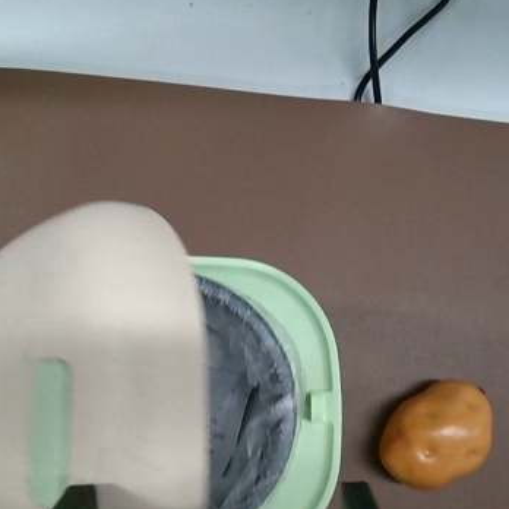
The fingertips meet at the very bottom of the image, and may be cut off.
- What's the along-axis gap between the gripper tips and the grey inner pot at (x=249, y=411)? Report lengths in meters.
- About 0.123 m, forward only.
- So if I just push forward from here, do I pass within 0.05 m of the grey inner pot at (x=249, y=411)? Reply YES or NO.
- YES
